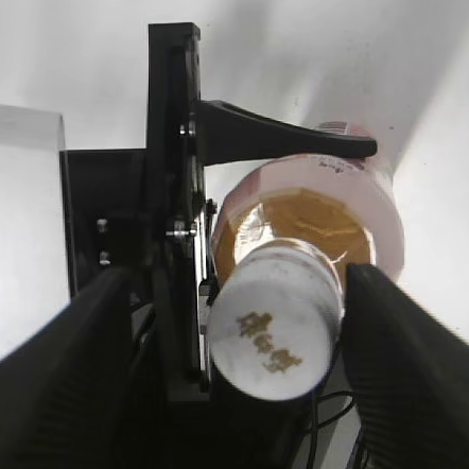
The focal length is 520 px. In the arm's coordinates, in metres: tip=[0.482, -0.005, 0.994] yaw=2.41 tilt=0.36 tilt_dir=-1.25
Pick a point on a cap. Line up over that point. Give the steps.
Cap: pixel (275, 335)
Going straight down, the gripper lands at: (238, 304)
Gap right in the picture: about 0.010 m
Gap up in the picture: about -0.003 m
Picture right, in the arm's axes = (cos(yaw), sin(yaw)) = (cos(2.41), sin(2.41)) = (-0.744, 0.668)
Picture up, in the arm's axes = (-sin(yaw), cos(yaw)) = (-0.668, -0.744)
Move = gap right * picture right + gap up * picture up = 0.010 * (-0.744, 0.668) + (-0.003) * (-0.668, -0.744) = (-0.005, 0.009) m
Goal = tip + move = (0.482, -0.005) + (-0.005, 0.009) = (0.477, 0.004) m
Length of the move = sqrt((-0.005)^2 + 0.009^2) = 0.010 m
Lined up before moving (within 0.02 m)? 0.010 < 0.02, so yes
